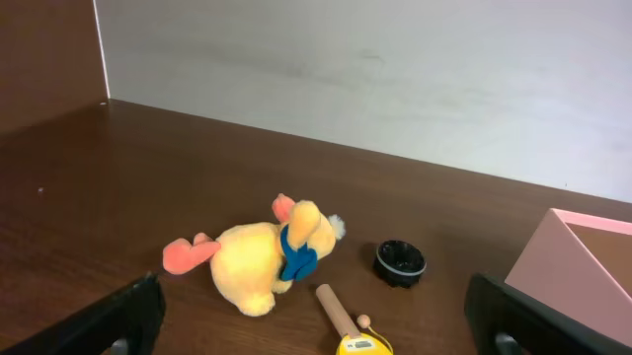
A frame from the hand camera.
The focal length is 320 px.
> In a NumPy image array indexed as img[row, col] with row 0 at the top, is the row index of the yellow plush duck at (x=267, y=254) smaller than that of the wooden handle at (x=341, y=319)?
Yes.
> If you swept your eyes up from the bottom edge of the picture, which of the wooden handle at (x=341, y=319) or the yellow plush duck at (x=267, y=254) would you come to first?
The wooden handle.
